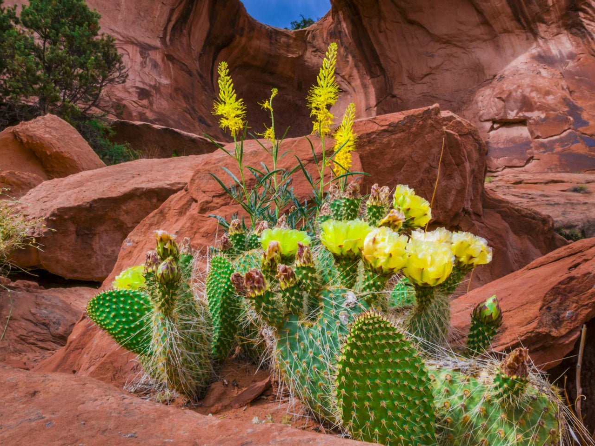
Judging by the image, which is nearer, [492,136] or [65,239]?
[65,239]

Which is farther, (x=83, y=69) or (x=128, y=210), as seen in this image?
(x=83, y=69)

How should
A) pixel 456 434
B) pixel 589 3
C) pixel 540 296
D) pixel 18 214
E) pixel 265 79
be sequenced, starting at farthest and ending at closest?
1. pixel 265 79
2. pixel 589 3
3. pixel 18 214
4. pixel 540 296
5. pixel 456 434

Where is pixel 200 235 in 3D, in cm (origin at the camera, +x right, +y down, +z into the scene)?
(-61, 8, 286)

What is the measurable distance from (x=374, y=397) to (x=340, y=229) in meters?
0.50

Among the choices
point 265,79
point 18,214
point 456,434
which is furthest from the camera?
point 265,79

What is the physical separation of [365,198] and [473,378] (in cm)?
128

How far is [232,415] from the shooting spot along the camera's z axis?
1441 millimetres

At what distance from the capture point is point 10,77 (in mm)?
10248

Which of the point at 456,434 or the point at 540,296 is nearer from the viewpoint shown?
the point at 456,434

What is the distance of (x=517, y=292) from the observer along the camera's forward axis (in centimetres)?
202

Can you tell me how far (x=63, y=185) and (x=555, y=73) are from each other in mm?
11275

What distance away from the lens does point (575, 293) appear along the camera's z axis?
179 cm

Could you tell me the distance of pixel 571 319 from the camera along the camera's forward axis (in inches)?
67.6

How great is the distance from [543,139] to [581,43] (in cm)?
271

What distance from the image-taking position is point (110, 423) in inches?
44.7

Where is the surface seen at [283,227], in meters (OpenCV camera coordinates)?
(-0.05, 0.02, 1.72)

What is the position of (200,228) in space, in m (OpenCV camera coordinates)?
(-0.63, 0.03, 2.94)

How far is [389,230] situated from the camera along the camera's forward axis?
1.28 metres

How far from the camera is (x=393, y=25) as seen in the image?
13.3 meters

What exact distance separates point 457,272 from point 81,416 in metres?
1.16

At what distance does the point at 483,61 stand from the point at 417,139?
1028 centimetres

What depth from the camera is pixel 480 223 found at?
188 inches
